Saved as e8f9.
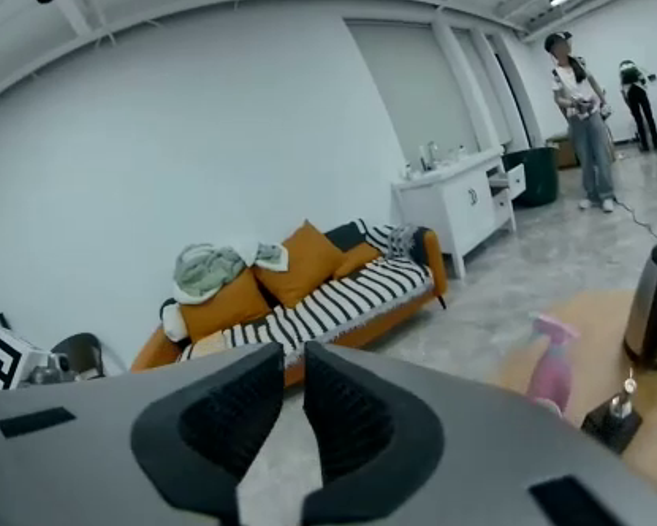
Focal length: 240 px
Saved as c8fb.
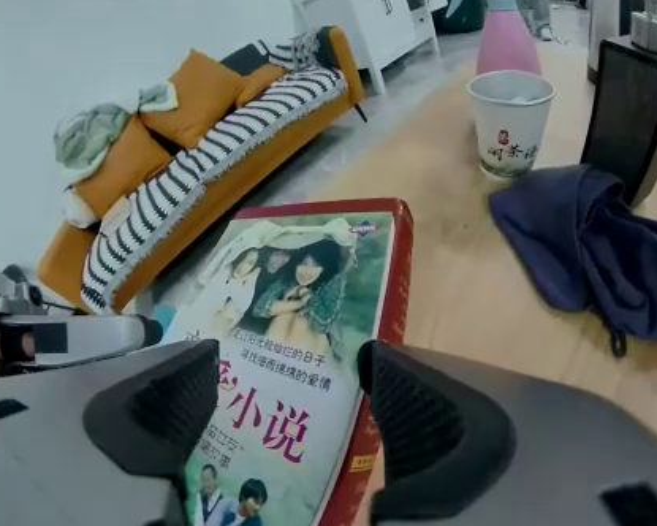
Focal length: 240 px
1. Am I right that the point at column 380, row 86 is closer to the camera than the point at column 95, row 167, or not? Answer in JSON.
{"result": false}
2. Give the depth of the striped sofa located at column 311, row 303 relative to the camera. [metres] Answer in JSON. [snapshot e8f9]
{"result_m": 1.45}
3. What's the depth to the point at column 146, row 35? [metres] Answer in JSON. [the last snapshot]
{"result_m": 0.73}
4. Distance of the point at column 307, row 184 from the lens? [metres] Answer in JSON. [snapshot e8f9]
{"result_m": 1.80}
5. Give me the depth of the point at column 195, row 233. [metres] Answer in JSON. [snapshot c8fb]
{"result_m": 0.96}
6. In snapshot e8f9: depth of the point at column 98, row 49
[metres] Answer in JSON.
{"result_m": 0.90}
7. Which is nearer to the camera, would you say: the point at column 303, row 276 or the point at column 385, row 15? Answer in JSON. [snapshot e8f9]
{"result": "point at column 303, row 276"}
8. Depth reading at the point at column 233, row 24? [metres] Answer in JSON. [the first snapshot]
{"result_m": 1.32}
